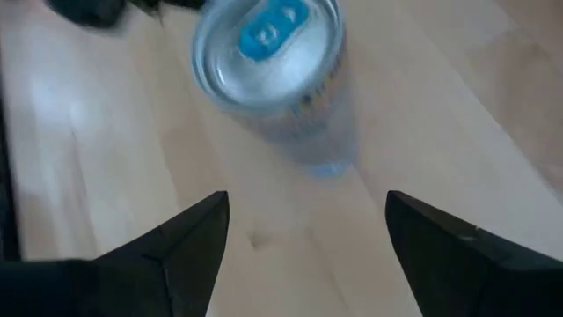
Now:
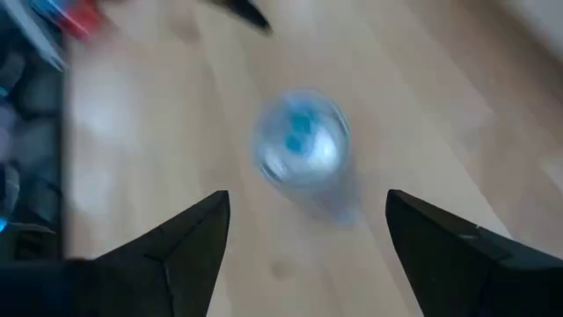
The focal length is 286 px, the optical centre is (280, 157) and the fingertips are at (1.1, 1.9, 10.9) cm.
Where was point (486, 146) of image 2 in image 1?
[499, 65]
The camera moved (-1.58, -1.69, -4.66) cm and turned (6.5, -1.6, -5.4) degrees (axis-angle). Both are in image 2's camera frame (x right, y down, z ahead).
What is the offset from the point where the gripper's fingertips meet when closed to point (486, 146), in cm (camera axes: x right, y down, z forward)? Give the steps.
Same point in image 1: (499, 65)
Lens distortion: small
Corrected for the turn = (499, 65) rotated by (-6.5, 1.6, 5.4) degrees = (512, 119)
Disparity in y = 119 - 146 = -27 px
Pixels from centre = 119 - 157 = -38 px
Depth = (focal length × move down - pixels from centre × move ahead) / disparity = (286 × (-1.69) - (-38) × (-4.66)) / (-27) = (-483.34 - 177.08) / (-27) = -660.42 / (-27) = 24.5 cm
Right of the camera = (x - centre x) × depth / focal length = (486 - 280) × 24.5 / 286 = 17.6 cm
Down from the camera = (y - centre y) × depth / focal length = (146 - 157) × 24.5 / 286 = -0.9 cm
Offset = (right, down, depth) - fingertips = (17.6, -0.9, 24.5) - (1.1, 1.9, 10.9) = (16.5, -2.8, 13.6) cm
Would closing now pinch that exact spot? no
